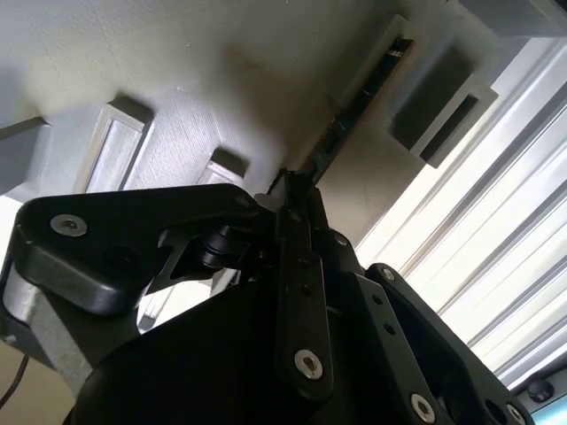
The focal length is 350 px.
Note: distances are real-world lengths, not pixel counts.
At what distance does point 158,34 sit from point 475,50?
5.06 inches

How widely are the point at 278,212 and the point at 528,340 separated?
223mm

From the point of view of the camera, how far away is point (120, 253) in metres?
0.073

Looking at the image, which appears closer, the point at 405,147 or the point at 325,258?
the point at 325,258

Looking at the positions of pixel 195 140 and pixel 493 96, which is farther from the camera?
pixel 195 140

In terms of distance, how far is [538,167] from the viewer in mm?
177

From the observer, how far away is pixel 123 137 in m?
0.149

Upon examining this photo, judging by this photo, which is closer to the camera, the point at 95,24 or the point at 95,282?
the point at 95,282

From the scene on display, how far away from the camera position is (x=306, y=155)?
16.3 cm

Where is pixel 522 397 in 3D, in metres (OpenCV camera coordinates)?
(0.175, 0.136, 0.254)

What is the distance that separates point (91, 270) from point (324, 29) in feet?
0.404

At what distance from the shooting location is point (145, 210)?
0.087 meters

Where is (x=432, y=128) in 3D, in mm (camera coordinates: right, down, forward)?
(60, -33, 139)

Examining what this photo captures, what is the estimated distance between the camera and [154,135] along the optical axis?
0.156 m

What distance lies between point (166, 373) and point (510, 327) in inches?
9.70

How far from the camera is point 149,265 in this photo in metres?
0.074

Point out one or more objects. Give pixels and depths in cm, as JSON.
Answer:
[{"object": "grey tray", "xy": [177, 72], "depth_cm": 14.4}]

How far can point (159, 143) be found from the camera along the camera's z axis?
15.8 cm
